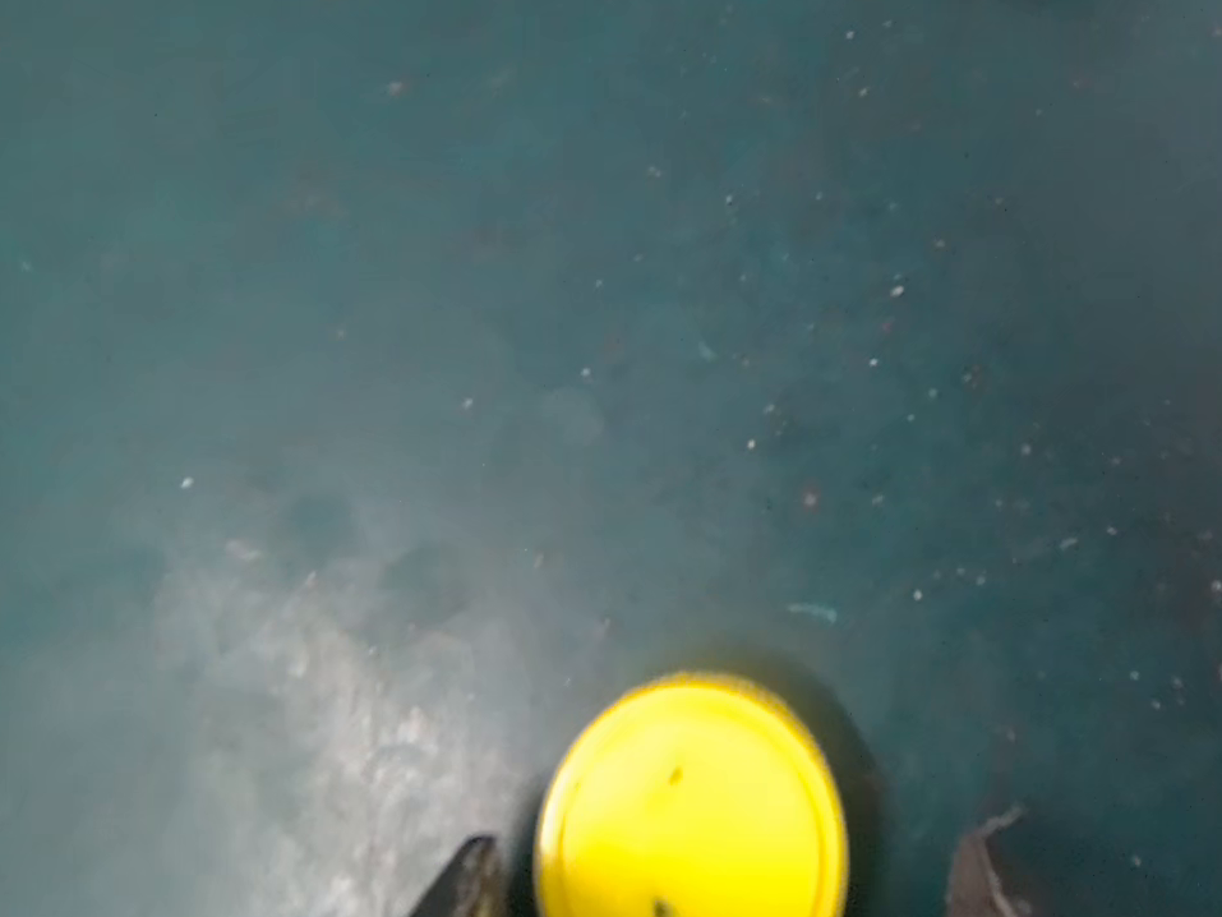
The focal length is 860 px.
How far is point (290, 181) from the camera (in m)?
0.123
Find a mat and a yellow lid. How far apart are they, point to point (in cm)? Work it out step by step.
Mat: pixel (257, 180), depth ≈ 12.3 cm
Yellow lid: pixel (692, 862), depth ≈ 9.1 cm
Difference across the image ≈ 9.8 cm
Depth difference = 12.3 - 9.1 = 3.2 cm
Total distance = sqrt(difference across the image^2 + depth difference^2) = sqrt(9.8^2 + 3.2^2) = 10.3 cm
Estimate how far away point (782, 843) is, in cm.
9.1
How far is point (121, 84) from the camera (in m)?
0.127
